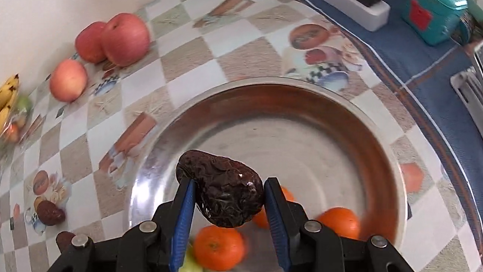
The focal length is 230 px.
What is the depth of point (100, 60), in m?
0.336
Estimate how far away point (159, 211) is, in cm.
9.1
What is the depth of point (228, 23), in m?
0.292
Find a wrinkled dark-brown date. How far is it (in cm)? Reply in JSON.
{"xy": [229, 198], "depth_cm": 10.8}
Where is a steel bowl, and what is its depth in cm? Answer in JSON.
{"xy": [297, 132], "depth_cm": 20.1}
